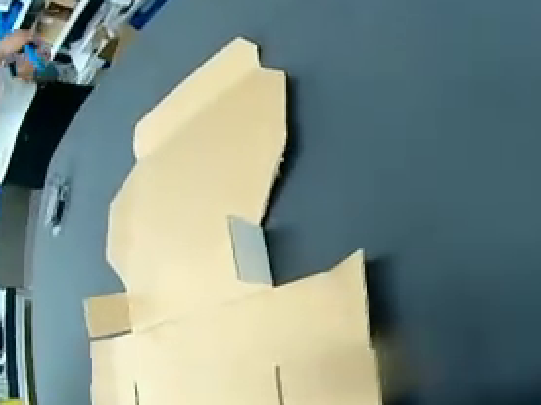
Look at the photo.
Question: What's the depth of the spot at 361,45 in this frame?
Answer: 24.5 cm

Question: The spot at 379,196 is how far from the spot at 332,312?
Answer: 6.4 cm

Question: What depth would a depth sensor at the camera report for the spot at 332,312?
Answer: 20.4 cm

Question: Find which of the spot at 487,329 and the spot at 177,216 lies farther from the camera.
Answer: the spot at 177,216

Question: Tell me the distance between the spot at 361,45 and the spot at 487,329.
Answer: 18.4 cm

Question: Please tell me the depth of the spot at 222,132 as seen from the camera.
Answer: 32.3 cm

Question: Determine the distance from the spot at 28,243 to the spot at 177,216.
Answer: 188.6 cm

